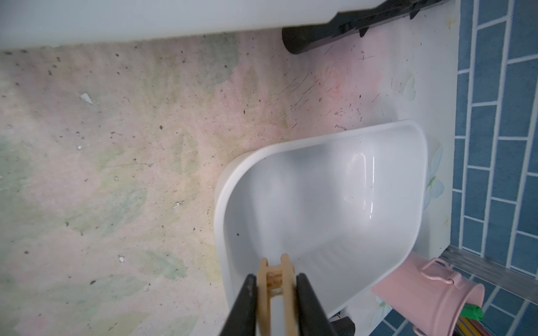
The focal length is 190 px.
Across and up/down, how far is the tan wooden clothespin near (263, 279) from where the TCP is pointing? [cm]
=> 0.4 cm to the left; 1.1 cm up
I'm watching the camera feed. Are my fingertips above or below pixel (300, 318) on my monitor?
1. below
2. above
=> 2.
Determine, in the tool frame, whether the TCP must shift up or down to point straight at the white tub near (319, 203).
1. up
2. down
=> 2.
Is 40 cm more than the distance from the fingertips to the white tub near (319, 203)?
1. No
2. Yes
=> 2.
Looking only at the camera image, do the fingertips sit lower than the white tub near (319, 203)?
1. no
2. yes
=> 2.
